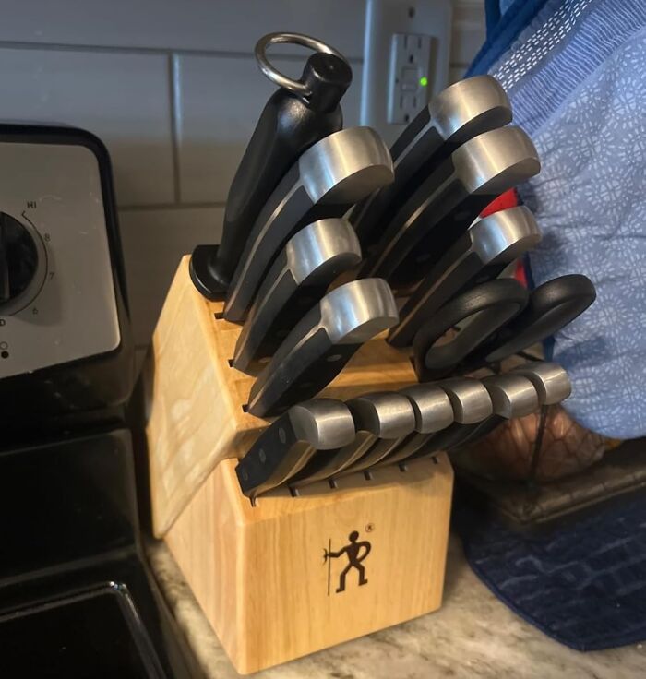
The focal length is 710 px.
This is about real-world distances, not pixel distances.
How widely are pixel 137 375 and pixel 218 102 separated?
0.82 ft

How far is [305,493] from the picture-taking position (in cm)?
43

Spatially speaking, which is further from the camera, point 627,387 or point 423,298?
point 627,387

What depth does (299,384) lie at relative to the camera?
0.36 meters

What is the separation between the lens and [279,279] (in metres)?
0.34

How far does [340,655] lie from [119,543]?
0.58 feet

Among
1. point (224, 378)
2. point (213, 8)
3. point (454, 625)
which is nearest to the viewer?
point (224, 378)

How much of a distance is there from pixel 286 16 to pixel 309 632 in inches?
19.8

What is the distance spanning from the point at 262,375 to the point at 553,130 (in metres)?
0.27

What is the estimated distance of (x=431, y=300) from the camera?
405 mm

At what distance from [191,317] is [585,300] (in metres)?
0.23

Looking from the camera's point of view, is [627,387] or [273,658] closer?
[273,658]

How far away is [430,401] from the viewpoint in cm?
36

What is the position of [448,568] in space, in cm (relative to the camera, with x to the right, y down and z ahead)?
(10, 17, 54)

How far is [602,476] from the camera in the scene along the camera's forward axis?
0.62m

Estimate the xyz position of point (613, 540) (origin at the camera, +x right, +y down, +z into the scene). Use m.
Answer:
(0.23, 0.16, 0.57)

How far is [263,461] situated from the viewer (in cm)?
38

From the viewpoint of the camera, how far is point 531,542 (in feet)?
1.83

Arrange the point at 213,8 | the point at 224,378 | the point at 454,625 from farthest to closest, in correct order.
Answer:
the point at 213,8
the point at 454,625
the point at 224,378

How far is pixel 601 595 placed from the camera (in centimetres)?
51

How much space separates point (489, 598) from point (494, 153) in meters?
0.32

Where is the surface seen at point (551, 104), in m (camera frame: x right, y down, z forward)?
(0.16, -0.16, 0.49)

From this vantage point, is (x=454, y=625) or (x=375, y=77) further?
(x=375, y=77)
